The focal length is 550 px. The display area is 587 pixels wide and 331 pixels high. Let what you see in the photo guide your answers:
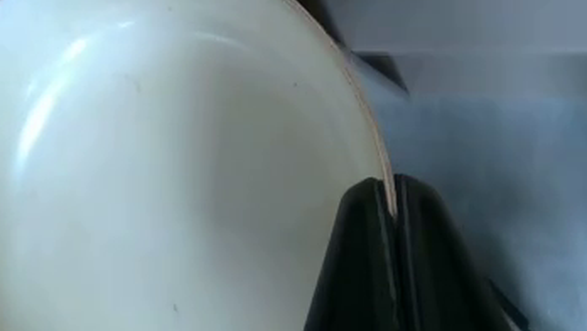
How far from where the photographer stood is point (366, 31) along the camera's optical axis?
1.853 ft

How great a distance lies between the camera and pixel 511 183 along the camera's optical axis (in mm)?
837

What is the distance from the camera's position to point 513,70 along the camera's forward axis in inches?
29.06

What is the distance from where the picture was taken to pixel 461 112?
0.877m

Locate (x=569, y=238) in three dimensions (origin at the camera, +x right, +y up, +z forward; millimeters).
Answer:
(418, -110, 797)

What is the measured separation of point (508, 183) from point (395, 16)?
411mm

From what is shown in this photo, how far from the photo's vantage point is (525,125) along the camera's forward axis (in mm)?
830

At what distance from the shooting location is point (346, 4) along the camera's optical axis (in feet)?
1.882

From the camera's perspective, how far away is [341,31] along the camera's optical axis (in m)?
0.580

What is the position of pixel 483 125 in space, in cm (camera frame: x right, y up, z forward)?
(30.1, 6.3, 86.0)

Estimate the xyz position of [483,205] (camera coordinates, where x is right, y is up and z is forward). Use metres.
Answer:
(0.304, -0.063, 0.861)

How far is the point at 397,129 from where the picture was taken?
92.8 cm

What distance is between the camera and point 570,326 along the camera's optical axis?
31.32 inches
